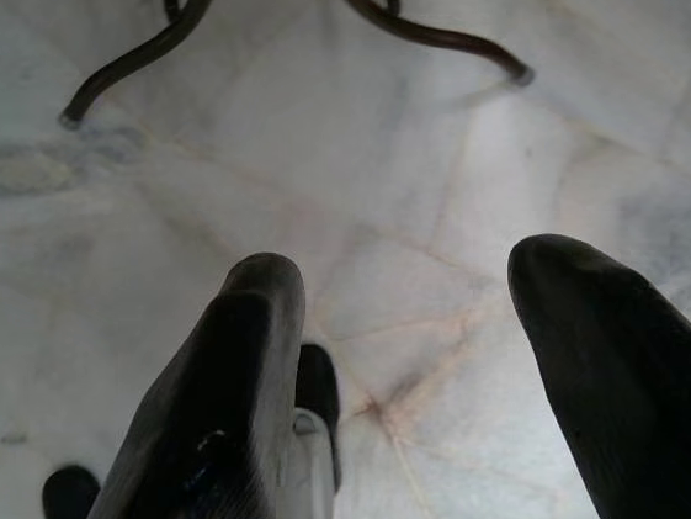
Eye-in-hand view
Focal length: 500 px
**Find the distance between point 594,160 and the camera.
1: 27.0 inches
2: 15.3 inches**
1

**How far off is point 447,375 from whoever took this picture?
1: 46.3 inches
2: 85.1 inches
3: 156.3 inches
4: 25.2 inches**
4

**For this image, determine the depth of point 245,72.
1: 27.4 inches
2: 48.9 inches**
1

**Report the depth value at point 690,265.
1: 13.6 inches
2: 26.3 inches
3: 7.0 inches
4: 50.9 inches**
2

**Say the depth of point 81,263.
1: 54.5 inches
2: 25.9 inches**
2

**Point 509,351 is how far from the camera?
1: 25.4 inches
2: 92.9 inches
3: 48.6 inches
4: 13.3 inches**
1

